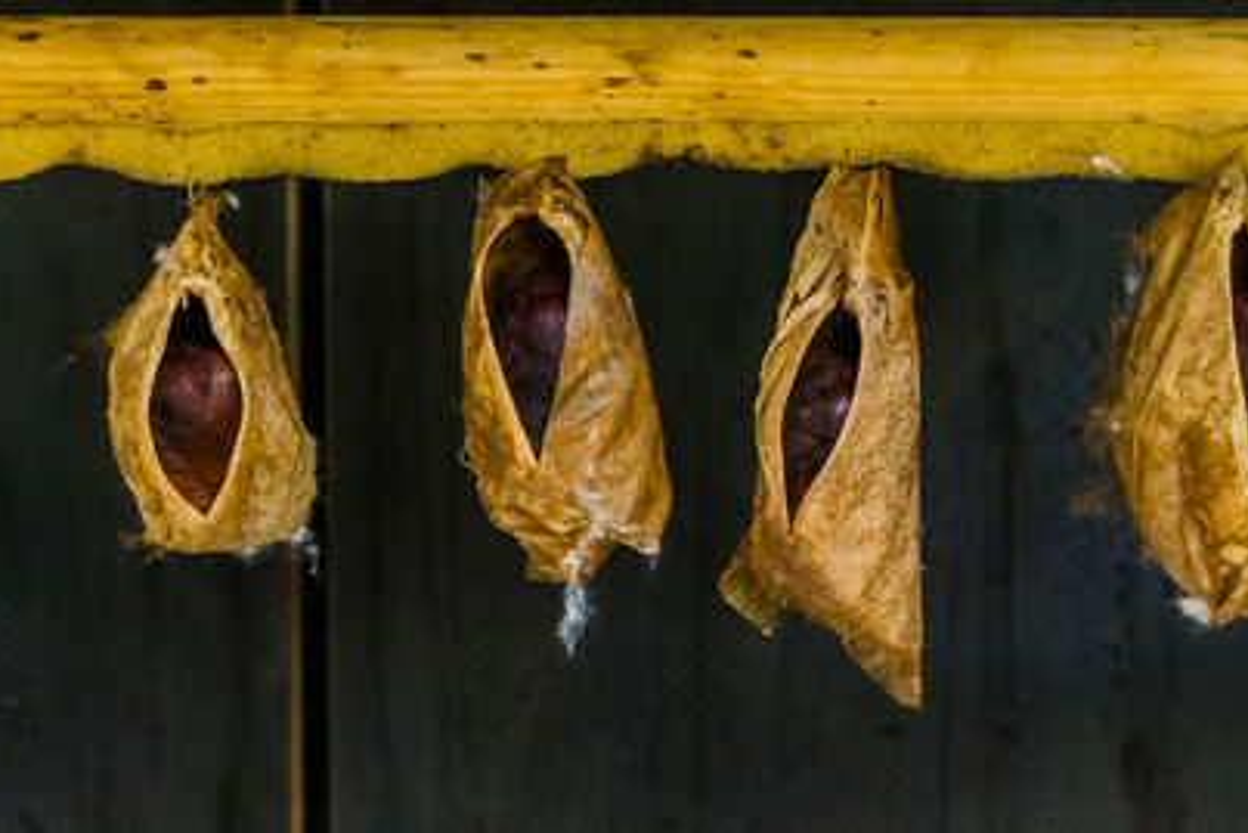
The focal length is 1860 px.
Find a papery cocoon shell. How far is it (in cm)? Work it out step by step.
Position in the image: (853, 453)
Endpoints: (846, 174), (853, 658)
Size in pixels = sqrt((853 - 846)^2 + (658 - 174)^2) = 484 px
True size: about 6.7 cm
Distance = focal length * true size / size in pixels = 1860 * 6.7 / 484 = 25.7 cm
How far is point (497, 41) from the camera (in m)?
0.256
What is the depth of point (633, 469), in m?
0.261
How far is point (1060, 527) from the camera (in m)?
0.324
